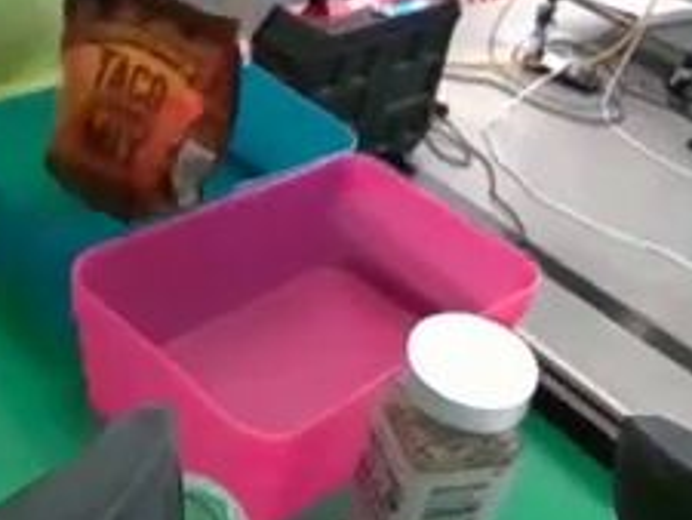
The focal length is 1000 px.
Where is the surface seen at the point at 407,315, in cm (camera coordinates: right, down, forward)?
(3.2, 2.9, 52.6)

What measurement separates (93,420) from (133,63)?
0.15m

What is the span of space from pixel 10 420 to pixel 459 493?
195 millimetres

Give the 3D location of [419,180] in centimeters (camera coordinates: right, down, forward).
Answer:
(17.5, -19.1, 242.6)

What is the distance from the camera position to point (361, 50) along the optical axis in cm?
212.2

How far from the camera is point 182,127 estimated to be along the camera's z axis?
438 mm

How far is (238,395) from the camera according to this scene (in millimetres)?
454

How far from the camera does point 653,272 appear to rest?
2.26m

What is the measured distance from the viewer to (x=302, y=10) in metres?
2.07

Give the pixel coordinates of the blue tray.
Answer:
(256, 136)

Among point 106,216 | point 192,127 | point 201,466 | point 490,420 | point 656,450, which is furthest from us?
point 106,216

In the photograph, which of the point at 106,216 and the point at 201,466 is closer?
the point at 201,466

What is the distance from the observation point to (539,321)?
2.02 metres

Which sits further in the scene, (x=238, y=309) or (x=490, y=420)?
(x=238, y=309)

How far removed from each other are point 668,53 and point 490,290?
289.9 centimetres

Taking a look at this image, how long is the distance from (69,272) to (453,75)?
2624 mm

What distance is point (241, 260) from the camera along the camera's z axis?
0.48 metres

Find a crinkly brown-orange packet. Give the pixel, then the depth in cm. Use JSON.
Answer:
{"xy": [139, 103], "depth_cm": 43.6}

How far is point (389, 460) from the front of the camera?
0.35m
